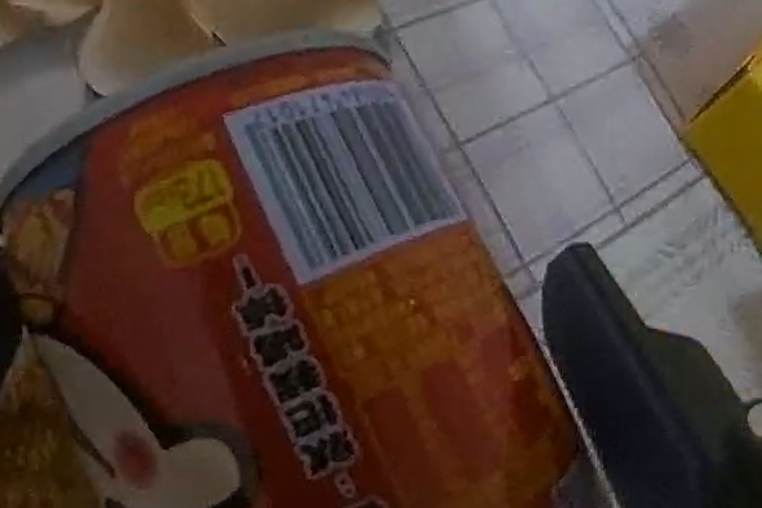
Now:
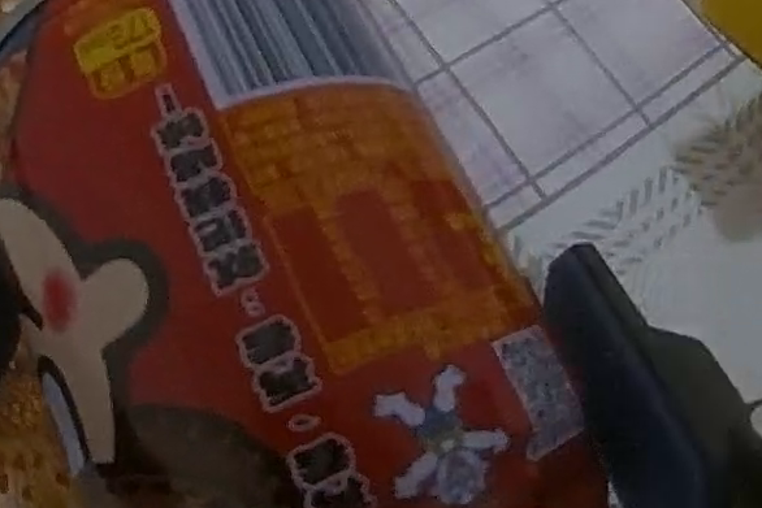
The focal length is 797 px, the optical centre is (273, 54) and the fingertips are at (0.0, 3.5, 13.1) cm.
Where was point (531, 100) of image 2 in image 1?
[529, 188]
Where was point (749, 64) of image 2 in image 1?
[709, 182]
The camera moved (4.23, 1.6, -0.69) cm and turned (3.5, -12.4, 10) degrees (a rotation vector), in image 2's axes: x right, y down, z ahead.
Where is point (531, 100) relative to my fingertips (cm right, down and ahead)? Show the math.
In image 1: (529, 188)
Lens distortion: small
Corrected for the turn = (529, 188) rotated by (-3.5, 12.4, -10) degrees = (768, 187)
Parallax in x = 768 - 531 = 237 px
Pixels from centre = 768 - 273 = 495 px
Depth = (focal length · move right - pixels from centre · move ahead) / parallax = (797 · 4.23 - 495 · (-0.69)) / 237 = (3371.31 - (-341.55)) / 237 = 3712.86 / 237 = 15.7 cm
Right of the camera ≈ 5.3 cm
Down from the camera ≈ 1.0 cm
Offset = (right, down, depth) - fingertips = (5.3, 1.0, 15.7) - (0.0, 3.5, 13.1) = (5.3, -2.5, 2.6) cm
Would closing now pinch that exact spot? no
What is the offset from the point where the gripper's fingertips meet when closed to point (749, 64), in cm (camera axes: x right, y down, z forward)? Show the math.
In image 1: (709, 182)
Lens distortion: significant, but it mostly cancels in the depth
Corrected for the turn = (709, 182) rotated by (-3.5, 12.4, -10) degrees = (998, 149)
Parallax in x = 998 - 749 = 249 px
Pixels from centre = 998 - 273 = 725 px
Depth = (focal length · move right - pixels from centre · move ahead) / parallax = (797 · 4.23 - 725 · (-0.69)) / 249 = (3371.31 - (-500.25)) / 249 = 3871.56 / 249 = 15.5 cm
Right of the camera ≈ 10.6 cm
Down from the camera ≈ 0.2 cm
Offset = (right, down, depth) - fingertips = (10.6, 0.2, 15.5) - (0.0, 3.5, 13.1) = (10.6, -3.3, 2.4) cm
Would closing now pinch that exact spot? no
